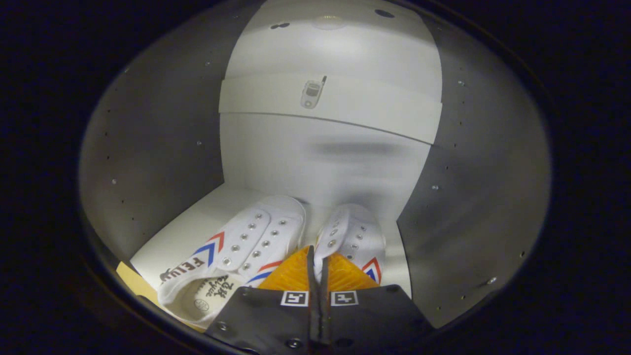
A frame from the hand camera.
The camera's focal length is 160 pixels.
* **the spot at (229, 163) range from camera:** 27.1 cm
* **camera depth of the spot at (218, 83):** 18.6 cm
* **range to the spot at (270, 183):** 27.5 cm
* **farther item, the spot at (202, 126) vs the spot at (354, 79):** the spot at (202, 126)
